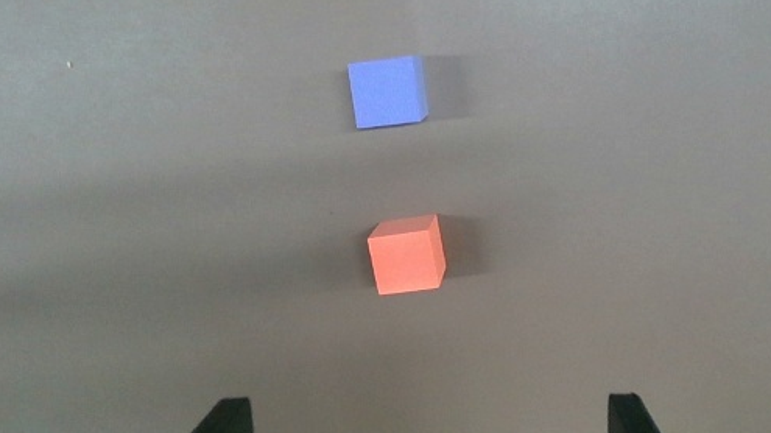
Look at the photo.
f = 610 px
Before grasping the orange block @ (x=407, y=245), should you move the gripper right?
No.
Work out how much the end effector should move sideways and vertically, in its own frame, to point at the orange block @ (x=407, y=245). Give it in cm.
Aligning the claw with the orange block @ (x=407, y=245) in the gripper frame takes 4.7 cm to the left and 4.6 cm down.
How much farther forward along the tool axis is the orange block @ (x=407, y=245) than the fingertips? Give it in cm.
Along the gripper's pointing direction, the orange block @ (x=407, y=245) lies ahead of the fingertips by 42.0 cm.
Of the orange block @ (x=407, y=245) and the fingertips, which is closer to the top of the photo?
The orange block @ (x=407, y=245) is closer to the top edge than the fingertips.
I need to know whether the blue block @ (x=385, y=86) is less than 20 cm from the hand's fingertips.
No.
